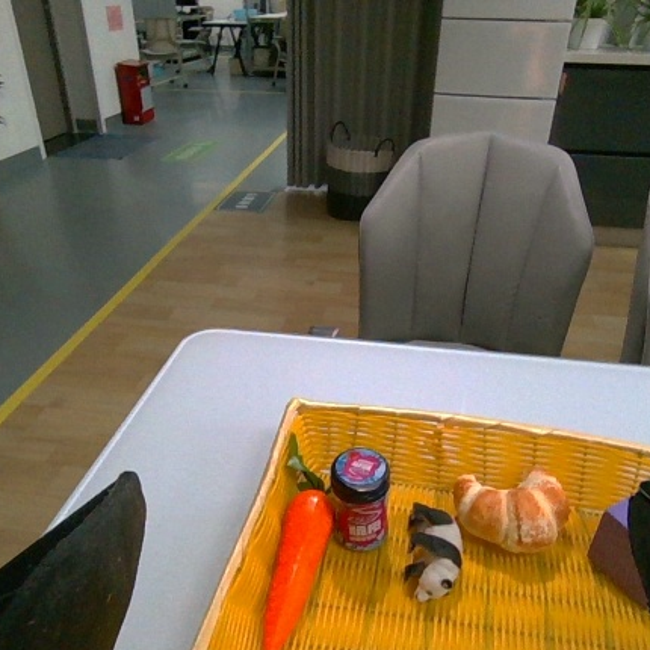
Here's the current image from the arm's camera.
Quick one: depth of the basket at <535, 641>? Tell me briefly.
=> It's roughly 43.8 cm from the lens.
to point at the basket at <535, 641> how must the gripper move in left right and up down
Tell me briefly.
=> 14.6 cm to the right and 32.1 cm down to line up with the basket at <535, 641>.
